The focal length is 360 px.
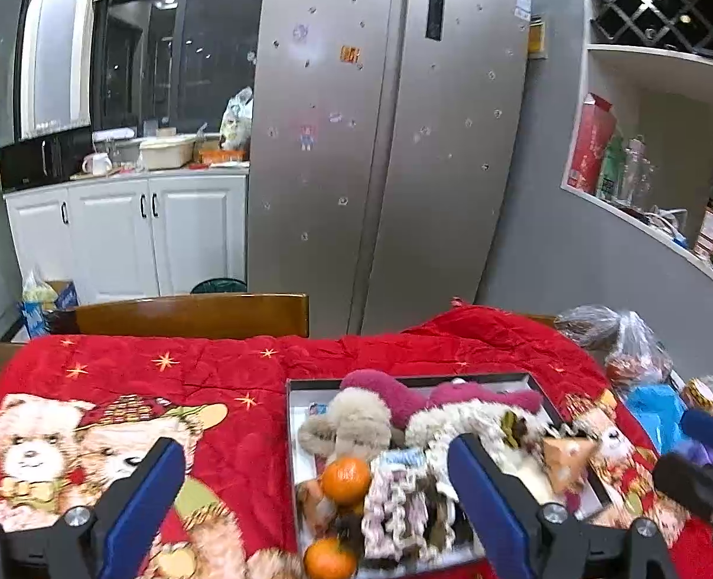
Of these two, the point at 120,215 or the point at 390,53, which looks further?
the point at 120,215

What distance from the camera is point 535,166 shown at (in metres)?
1.14

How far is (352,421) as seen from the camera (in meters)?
0.29

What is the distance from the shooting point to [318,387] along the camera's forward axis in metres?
0.37

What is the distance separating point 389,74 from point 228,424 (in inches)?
42.74

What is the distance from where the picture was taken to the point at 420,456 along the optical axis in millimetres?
271

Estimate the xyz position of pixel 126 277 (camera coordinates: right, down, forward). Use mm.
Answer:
(-1127, -90, 1543)

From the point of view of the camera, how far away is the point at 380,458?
0.27 m

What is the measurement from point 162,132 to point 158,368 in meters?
1.51

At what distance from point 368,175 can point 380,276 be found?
0.38m

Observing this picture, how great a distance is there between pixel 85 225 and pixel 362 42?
1.43 meters

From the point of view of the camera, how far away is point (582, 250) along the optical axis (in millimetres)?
953

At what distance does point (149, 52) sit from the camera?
1450 millimetres

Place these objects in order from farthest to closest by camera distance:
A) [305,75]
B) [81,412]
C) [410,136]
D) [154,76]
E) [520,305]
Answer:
[154,76], [520,305], [410,136], [305,75], [81,412]

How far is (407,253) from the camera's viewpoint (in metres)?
1.31

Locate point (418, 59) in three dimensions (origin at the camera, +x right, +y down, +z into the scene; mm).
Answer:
(215, -740, 984)

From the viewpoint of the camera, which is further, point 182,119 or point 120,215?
point 182,119

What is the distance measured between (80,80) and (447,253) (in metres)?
2.08

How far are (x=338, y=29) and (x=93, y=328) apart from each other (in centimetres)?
103.4

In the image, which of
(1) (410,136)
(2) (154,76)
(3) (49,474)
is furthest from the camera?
(2) (154,76)

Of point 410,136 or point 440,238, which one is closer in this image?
point 410,136

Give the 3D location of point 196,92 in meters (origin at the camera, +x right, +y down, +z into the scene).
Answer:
(-0.818, -1.104, 1.627)

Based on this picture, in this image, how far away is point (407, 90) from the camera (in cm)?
103.2
